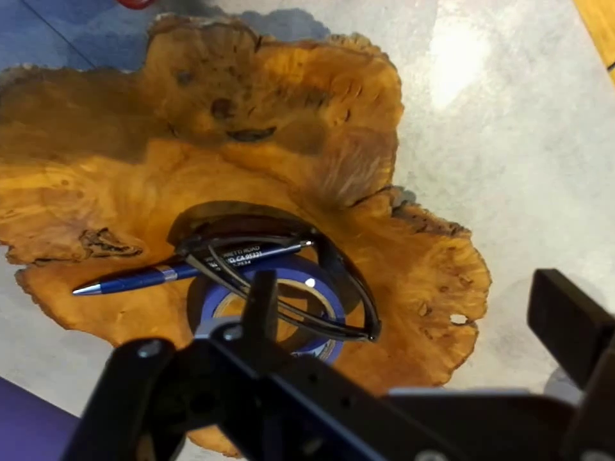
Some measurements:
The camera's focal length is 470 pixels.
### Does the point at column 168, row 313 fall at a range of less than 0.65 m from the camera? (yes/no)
yes

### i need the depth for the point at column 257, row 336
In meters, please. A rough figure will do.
0.12 m

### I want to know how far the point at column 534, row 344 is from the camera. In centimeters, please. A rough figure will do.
38 cm

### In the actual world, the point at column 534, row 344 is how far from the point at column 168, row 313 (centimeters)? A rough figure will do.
29 cm

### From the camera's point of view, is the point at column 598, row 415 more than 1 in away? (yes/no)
yes

